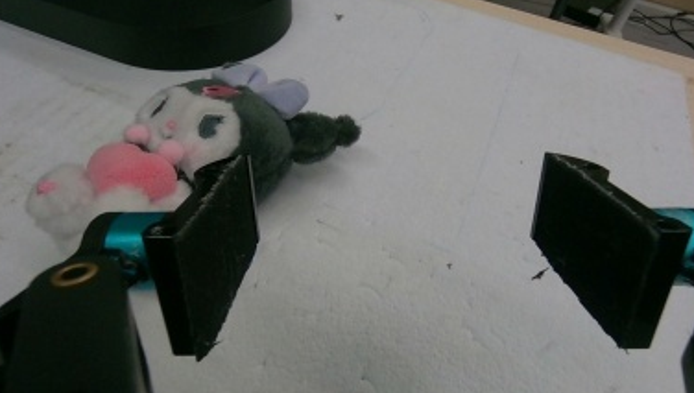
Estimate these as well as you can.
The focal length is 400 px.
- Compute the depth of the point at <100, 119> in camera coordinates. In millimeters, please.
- ~234mm
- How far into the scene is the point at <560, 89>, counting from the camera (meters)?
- ~0.280m
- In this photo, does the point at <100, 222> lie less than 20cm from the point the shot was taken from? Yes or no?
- yes
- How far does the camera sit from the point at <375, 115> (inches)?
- ~9.8in
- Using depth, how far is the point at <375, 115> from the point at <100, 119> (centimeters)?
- ~15.9cm
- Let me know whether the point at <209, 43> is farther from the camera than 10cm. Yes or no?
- yes
